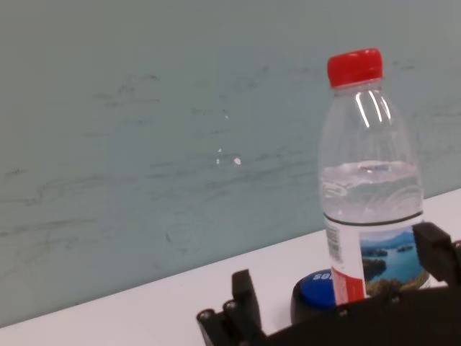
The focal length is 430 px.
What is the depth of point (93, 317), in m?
0.459
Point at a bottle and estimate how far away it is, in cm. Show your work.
Pixel: (369, 169)
Edge pixels: (320, 181), (418, 166)
Size in pixels = sqrt((418 - 320)**2 + (181 - 166)**2) = 99 px
Actual size ~ 6.0 cm
Distance = focal length * actual size / size in pixels = 430 * 6.0 / 99 = 26.1 cm
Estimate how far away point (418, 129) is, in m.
0.654
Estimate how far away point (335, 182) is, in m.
0.270
